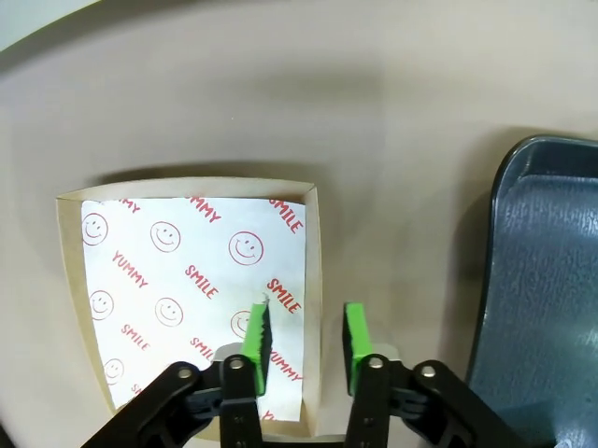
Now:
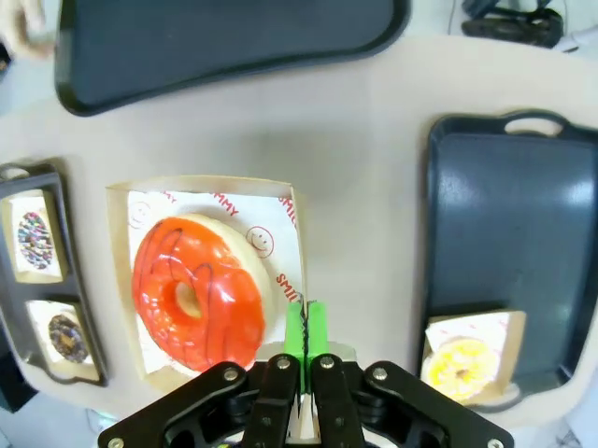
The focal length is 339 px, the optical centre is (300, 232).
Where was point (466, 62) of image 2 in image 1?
[553, 25]
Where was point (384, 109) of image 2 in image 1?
[390, 113]
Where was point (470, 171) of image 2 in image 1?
[558, 253]
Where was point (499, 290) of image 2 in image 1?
[555, 430]
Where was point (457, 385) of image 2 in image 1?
out of view
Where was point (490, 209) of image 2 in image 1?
[575, 320]
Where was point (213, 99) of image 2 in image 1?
[51, 108]
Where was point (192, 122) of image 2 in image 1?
[25, 154]
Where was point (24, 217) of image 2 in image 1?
out of view
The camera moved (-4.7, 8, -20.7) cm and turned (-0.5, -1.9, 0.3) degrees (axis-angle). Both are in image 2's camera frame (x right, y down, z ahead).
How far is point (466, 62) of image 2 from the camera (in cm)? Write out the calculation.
In image 1: (553, 25)
Lens distortion: too large to triangulate
Depth by eye ≈ 32.6 cm
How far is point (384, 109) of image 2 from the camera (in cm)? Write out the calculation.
In image 1: (390, 113)
Lens distortion: too large to triangulate
Depth by eye ≈ 35.3 cm
